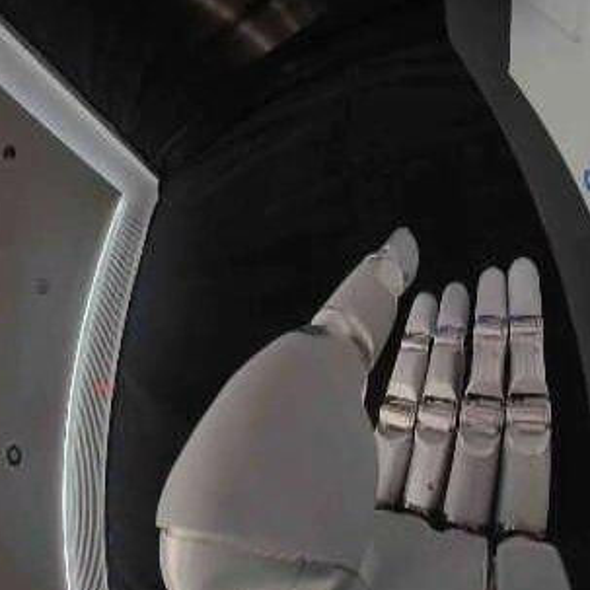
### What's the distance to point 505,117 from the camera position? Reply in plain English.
326 mm from the camera.

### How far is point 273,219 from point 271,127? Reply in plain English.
Estimated: 447 mm.

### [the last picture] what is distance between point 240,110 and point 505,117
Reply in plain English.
About 1200 mm, straight-line.

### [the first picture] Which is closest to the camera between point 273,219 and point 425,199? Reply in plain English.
I'd say point 425,199.

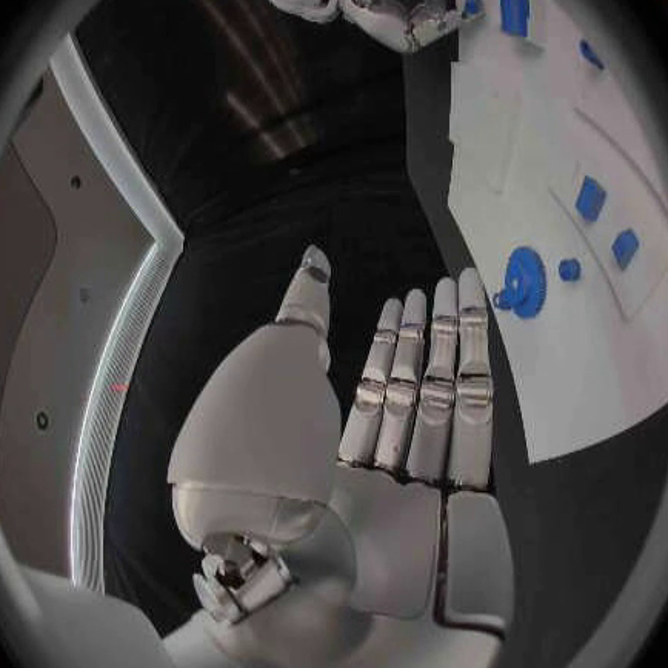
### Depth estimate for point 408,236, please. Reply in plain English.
Somewhere near 822 mm.

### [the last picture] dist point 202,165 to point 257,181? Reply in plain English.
Roughly 383 mm in a straight line.

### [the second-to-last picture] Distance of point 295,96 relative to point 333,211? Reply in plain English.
My estimate is 644 mm.

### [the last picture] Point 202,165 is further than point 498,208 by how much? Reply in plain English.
I'd say 788 mm.

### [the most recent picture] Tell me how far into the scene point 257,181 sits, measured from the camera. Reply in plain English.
I'd say 1100 mm.

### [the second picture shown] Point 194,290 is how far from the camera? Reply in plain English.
About 1058 mm from the camera.

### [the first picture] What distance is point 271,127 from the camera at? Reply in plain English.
1127 mm from the camera.

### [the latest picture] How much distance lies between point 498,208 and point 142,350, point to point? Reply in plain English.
1681 mm or so.

